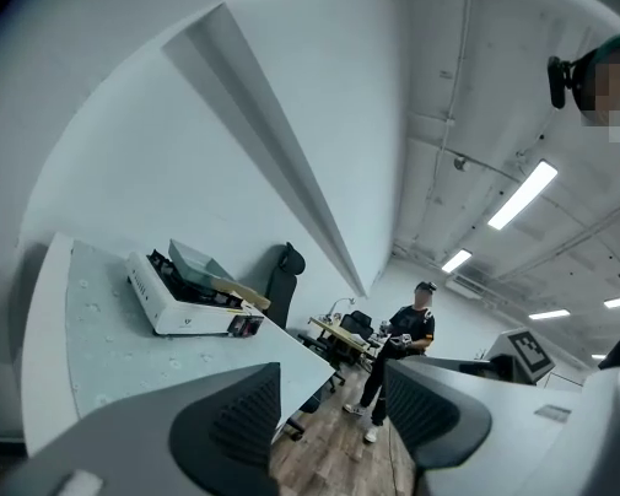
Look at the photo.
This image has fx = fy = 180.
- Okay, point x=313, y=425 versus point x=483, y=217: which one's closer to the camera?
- Point x=313, y=425 is the nearer one.
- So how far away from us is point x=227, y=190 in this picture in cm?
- I'd say 76.7 centimeters.
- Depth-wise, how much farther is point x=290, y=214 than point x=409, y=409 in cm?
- That's about 110.3 centimeters.
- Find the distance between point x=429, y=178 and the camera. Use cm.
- Point x=429, y=178 sits about 226.4 centimeters away.
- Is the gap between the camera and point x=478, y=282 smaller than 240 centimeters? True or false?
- False.
